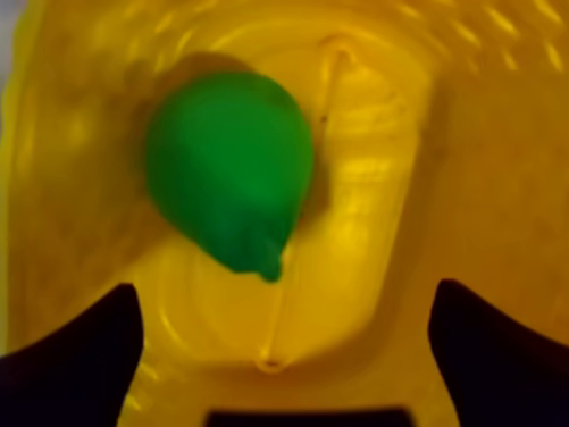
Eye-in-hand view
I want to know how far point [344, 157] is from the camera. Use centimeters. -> Around 20.0 cm.
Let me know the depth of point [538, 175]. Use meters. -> Around 0.156 m.
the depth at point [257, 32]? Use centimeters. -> Around 17.2 cm.
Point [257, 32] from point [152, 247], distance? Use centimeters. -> Around 10.6 cm.
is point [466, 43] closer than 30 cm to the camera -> Yes.
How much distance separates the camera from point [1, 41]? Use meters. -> Around 0.177 m.
